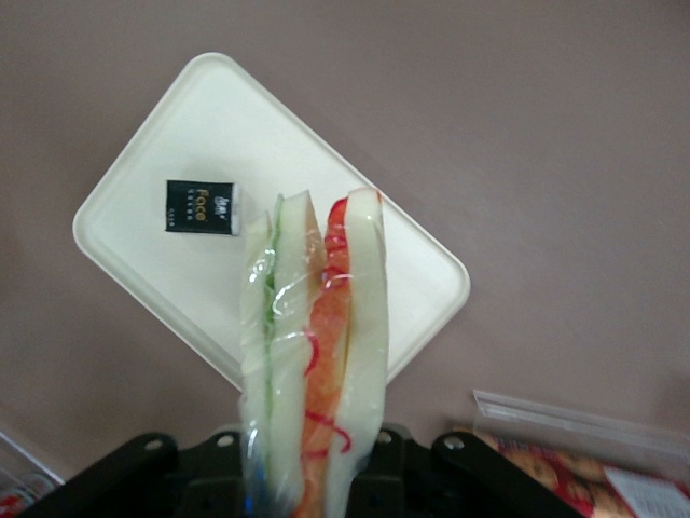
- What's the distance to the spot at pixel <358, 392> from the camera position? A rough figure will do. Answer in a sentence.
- The distance from the camera to the spot at pixel <358, 392> comes out to 11 centimetres.
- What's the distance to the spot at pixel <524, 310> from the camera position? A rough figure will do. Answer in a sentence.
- The distance from the camera to the spot at pixel <524, 310> comes out to 44 centimetres.
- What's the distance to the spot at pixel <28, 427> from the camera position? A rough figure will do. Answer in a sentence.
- The distance from the camera to the spot at pixel <28, 427> comes out to 50 centimetres.
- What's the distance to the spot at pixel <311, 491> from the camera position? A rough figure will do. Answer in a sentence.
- The distance from the camera to the spot at pixel <311, 491> comes out to 10 centimetres.
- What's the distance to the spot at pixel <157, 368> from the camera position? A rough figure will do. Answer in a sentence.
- The distance from the camera to the spot at pixel <157, 368> comes out to 48 centimetres.
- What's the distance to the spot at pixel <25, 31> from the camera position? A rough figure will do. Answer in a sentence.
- The distance from the camera to the spot at pixel <25, 31> comes out to 45 centimetres.
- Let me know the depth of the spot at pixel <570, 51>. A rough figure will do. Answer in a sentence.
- In camera coordinates, the spot at pixel <570, 51> has a depth of 41 centimetres.
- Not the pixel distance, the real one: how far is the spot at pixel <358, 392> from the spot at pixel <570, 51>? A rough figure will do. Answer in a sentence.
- As the crow flies, the spot at pixel <358, 392> to the spot at pixel <570, 51> is 45 centimetres.
